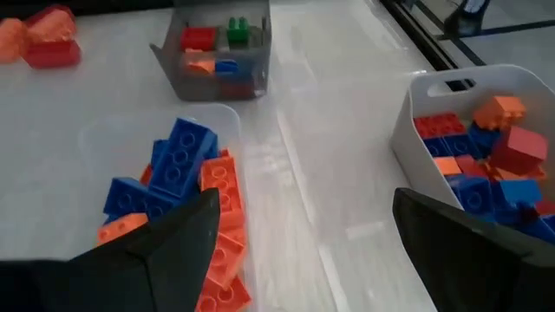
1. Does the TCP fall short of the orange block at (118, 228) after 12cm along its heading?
No
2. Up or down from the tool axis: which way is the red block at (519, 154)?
Down
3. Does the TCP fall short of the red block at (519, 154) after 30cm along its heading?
No
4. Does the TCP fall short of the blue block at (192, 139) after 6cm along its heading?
Yes
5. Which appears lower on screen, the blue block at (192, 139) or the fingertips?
The fingertips
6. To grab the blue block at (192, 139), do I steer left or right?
Left
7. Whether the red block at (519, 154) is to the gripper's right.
Yes
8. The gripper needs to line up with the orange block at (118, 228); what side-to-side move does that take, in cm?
Left by 13.1cm
